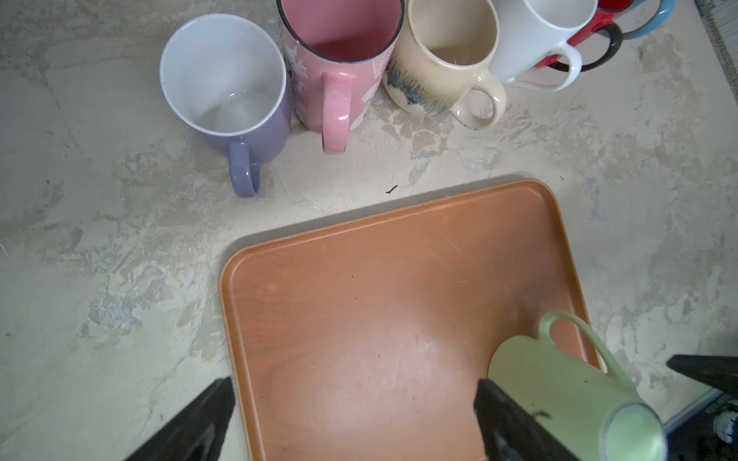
hand lateral shift for the pale green mug at (588,405)	Right 17.7 centimeters
hand lateral shift for the orange tray at (373,309)	Right 2.2 centimeters
jaw tips to the orange tray at (373,309) forward along the tool axis	14.0 centimeters
the pale green mug at (588,405) depth from viewpoint	19.4 centimeters
Image up/down needed from the tool axis for the pale green mug at (588,405)	Down
